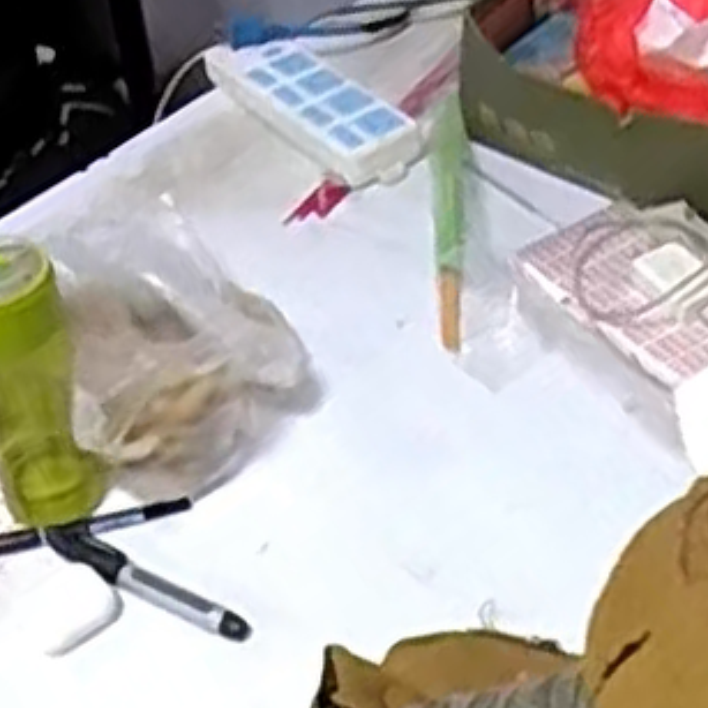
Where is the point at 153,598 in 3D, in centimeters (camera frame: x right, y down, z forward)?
(-12.1, 14.7, 84.6)

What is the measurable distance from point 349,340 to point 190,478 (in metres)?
0.180

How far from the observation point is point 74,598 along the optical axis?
84.1 cm

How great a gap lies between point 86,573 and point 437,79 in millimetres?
610

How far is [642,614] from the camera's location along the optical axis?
22.7cm

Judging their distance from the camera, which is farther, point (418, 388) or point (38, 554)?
point (418, 388)

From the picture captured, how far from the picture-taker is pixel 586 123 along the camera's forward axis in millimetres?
1101

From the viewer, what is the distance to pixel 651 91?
1.004 metres

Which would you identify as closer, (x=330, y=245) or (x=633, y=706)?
(x=633, y=706)

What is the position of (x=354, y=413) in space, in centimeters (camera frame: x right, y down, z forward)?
(0.0, 4.1, 97.2)

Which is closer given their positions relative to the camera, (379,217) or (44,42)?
(379,217)

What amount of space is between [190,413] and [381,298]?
207 millimetres

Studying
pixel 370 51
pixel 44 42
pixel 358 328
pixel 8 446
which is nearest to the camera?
pixel 8 446

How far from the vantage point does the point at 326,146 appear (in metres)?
1.180

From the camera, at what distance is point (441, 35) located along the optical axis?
1.354m

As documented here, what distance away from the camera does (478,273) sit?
1063 mm

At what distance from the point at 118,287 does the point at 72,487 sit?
0.140 meters

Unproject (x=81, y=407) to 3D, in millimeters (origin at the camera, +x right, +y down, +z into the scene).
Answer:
(-155, 30, 791)

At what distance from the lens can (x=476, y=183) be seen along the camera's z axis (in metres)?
1.151

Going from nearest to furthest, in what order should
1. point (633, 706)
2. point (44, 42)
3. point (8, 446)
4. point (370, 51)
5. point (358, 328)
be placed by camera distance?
point (633, 706) < point (8, 446) < point (358, 328) < point (370, 51) < point (44, 42)

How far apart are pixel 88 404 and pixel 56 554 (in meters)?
0.136

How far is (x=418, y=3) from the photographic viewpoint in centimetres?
139.8

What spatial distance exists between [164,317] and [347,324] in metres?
0.176
